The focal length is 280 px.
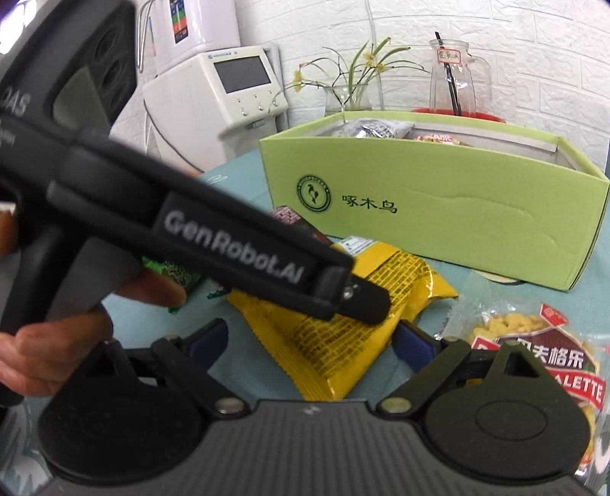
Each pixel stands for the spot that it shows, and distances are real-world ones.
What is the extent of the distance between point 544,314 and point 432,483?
12.9 centimetres

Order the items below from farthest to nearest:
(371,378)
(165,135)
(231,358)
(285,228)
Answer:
(165,135) > (231,358) > (371,378) > (285,228)

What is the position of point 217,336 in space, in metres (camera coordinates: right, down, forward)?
(-0.042, 0.035, 0.114)

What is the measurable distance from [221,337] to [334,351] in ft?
0.166

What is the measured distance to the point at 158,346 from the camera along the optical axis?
77 mm

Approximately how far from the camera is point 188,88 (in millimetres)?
603

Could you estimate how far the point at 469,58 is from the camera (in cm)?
36.1

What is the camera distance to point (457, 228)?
0.184m

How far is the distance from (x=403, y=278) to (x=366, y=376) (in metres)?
0.057

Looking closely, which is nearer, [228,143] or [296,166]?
[296,166]

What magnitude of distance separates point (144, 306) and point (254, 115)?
595 mm

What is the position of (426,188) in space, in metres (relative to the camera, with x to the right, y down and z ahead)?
(0.077, -0.046, 0.181)

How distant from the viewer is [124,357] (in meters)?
0.068

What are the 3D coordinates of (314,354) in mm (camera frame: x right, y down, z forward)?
(0, 44, 120)

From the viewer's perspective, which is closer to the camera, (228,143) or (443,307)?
(443,307)

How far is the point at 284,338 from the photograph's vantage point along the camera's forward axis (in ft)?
0.430

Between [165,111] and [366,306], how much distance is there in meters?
0.912

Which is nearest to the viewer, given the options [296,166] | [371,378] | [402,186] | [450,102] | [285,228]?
[285,228]

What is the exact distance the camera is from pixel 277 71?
27.22 inches

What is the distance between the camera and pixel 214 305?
204 mm

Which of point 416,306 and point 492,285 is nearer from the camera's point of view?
point 416,306

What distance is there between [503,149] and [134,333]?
1.335 feet

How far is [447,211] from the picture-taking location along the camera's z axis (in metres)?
0.181
